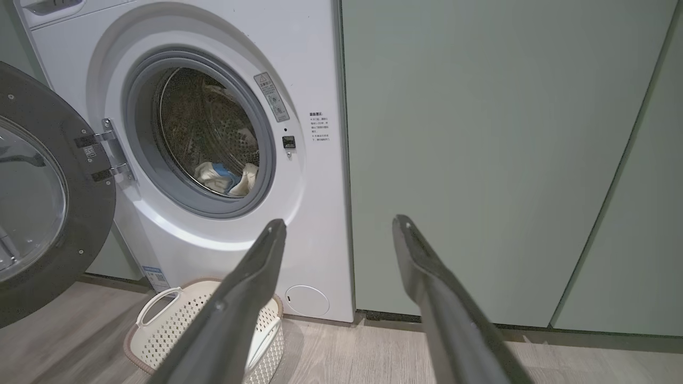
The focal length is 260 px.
which is nearer, pixel 632,162 or the washing machine door located at 88,224
pixel 632,162

How far does pixel 472,231 lie from the point of view of this shot, in mm? A rough figure will do.
462

Can you tell how far pixel 514,80 is from the camera, in mm? A rough figure will do.
349

How far into the scene is pixel 165,163, counting from the camera, in mm? A rough figure will do.
588

Out of pixel 425,114 and pixel 374,294, which one is the farther away?
pixel 374,294

What's the straight distance from pixel 165,163 over to the washing machine door located at 88,224, in mm? A rough figure will do.
187

